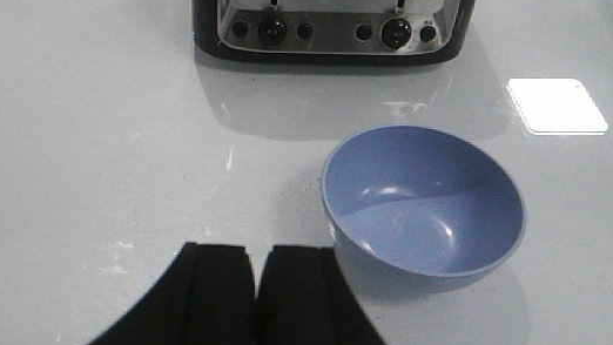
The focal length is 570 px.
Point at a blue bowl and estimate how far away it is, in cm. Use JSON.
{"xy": [426, 211], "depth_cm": 44.0}
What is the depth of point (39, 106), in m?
0.526
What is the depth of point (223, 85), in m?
0.553
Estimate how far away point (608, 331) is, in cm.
38.1
